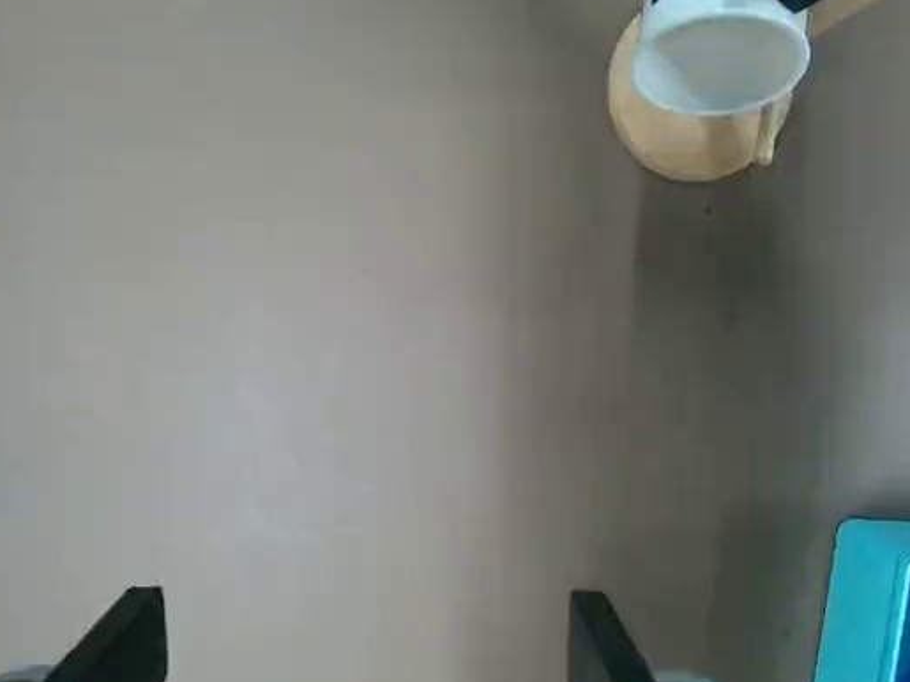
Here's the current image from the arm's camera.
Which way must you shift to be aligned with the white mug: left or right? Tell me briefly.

Right, no doubt.

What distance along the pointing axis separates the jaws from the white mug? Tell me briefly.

Around 244 mm forward.

